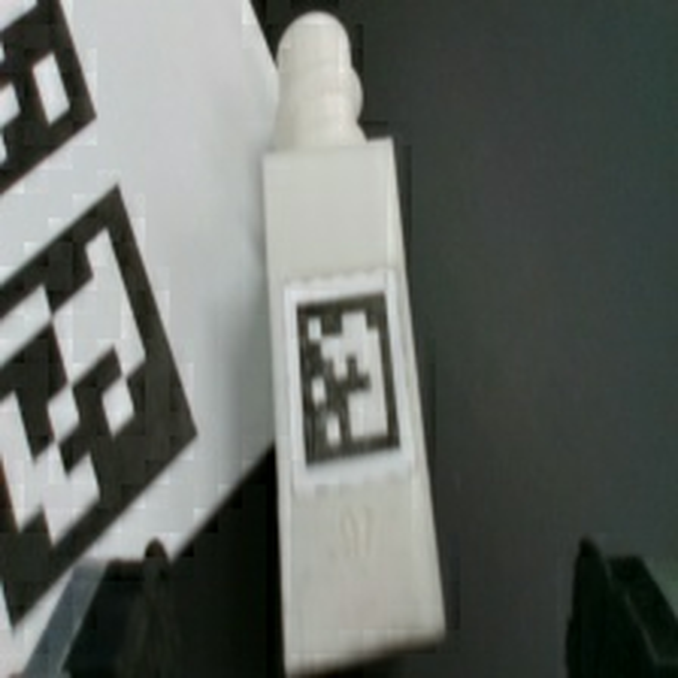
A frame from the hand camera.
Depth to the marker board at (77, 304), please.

12.9 centimeters

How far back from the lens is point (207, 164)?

14.1 centimeters

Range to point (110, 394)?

12.5 centimeters

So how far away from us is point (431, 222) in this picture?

14.4 centimeters

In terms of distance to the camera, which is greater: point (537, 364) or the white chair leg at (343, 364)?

point (537, 364)

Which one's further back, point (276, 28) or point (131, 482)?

point (276, 28)

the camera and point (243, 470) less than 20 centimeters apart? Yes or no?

yes

